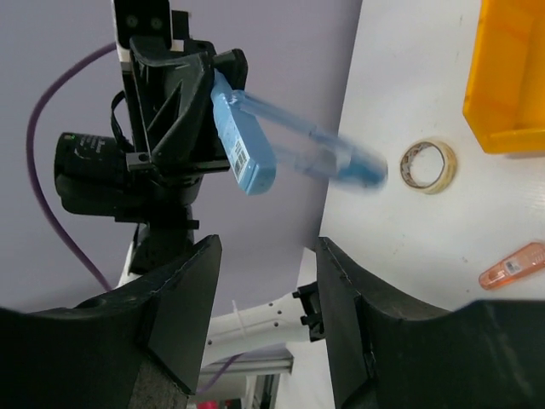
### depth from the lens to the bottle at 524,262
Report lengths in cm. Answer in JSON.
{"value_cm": 36.5}

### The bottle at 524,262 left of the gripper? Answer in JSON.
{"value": false}

